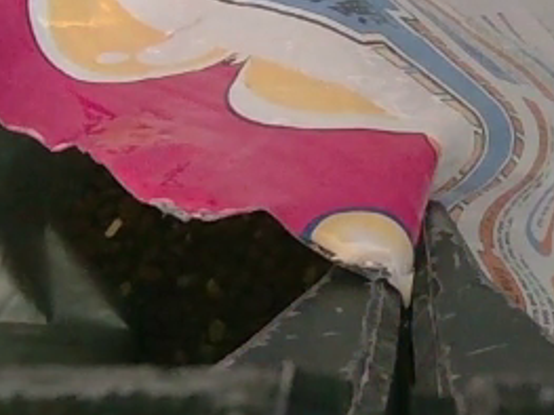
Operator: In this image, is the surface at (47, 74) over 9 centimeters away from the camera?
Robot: Yes
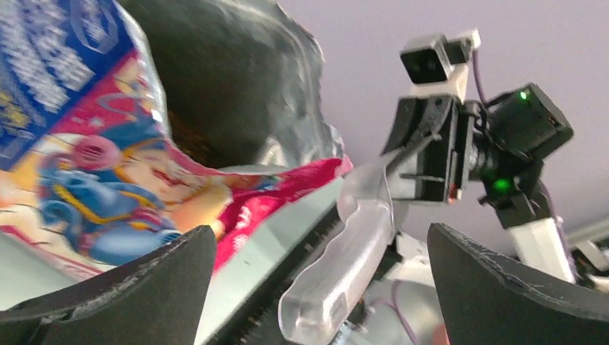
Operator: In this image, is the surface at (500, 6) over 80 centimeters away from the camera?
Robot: No
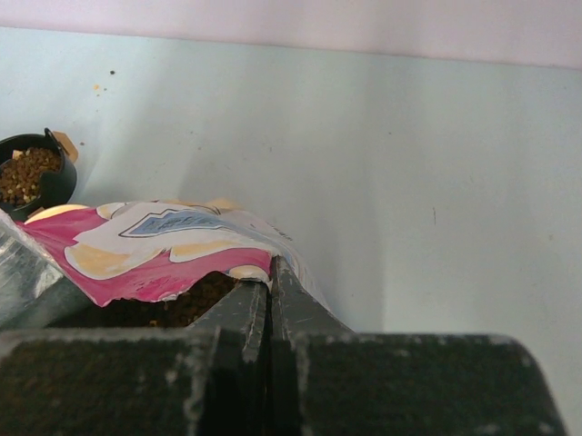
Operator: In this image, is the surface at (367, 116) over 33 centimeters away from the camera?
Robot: Yes
